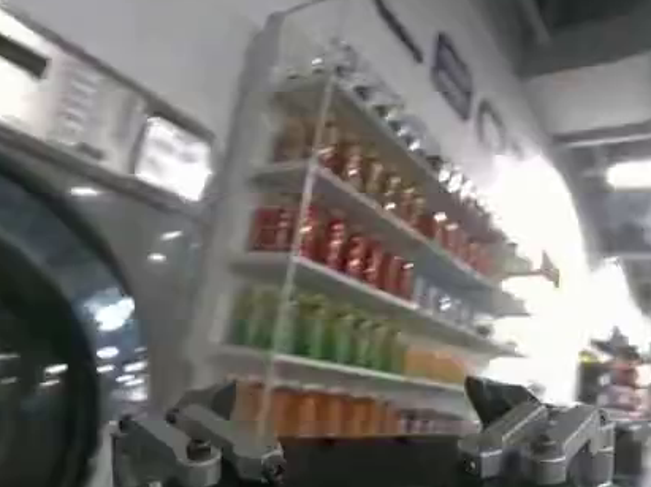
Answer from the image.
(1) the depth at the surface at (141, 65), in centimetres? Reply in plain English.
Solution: Seen from the camera, the surface at (141, 65) lies at a depth of 168.6 cm.
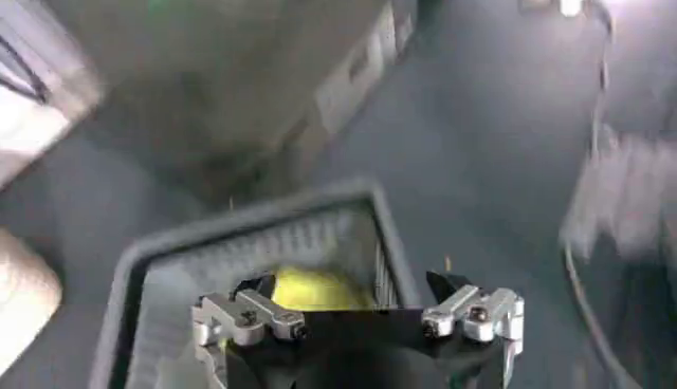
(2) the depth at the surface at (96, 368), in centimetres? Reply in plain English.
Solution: Seen from the camera, the surface at (96, 368) lies at a depth of 30.5 cm.
